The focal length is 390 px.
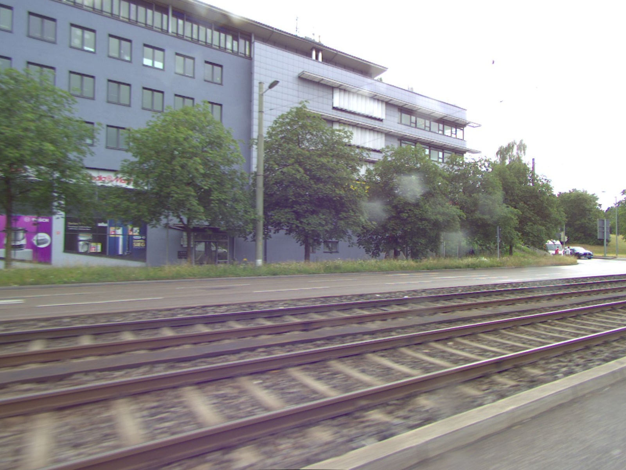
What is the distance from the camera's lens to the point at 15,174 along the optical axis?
17.7 metres

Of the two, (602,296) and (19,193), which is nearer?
(602,296)

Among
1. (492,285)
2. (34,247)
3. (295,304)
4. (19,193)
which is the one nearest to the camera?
(295,304)

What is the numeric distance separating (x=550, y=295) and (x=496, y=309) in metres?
4.47

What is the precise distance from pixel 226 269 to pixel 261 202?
23.3 feet

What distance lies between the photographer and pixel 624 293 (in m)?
12.5

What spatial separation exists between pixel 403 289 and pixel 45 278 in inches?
552

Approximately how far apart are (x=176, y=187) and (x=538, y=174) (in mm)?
40386

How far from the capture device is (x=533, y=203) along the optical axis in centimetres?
3952

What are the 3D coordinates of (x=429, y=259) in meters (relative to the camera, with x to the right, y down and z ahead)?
(8.46, 1.74, 28.23)

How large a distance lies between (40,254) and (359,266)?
2341 cm

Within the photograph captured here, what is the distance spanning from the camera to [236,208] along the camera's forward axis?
2382 centimetres

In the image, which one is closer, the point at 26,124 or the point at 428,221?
the point at 26,124

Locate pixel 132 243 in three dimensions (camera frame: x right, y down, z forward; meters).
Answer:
(-14.93, 0.67, 31.53)

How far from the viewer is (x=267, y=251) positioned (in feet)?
125

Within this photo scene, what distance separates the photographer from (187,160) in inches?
738

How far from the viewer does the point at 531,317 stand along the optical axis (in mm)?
8299

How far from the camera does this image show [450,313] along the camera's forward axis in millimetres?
7989

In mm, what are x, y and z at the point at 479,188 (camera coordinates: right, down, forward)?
(15105, -4061, 35412)

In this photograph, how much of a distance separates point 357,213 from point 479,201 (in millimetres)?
14872

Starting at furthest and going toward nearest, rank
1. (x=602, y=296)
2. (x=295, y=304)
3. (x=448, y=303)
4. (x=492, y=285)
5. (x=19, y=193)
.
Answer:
1. (x=19, y=193)
2. (x=492, y=285)
3. (x=602, y=296)
4. (x=448, y=303)
5. (x=295, y=304)

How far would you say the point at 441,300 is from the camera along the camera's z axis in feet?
36.2
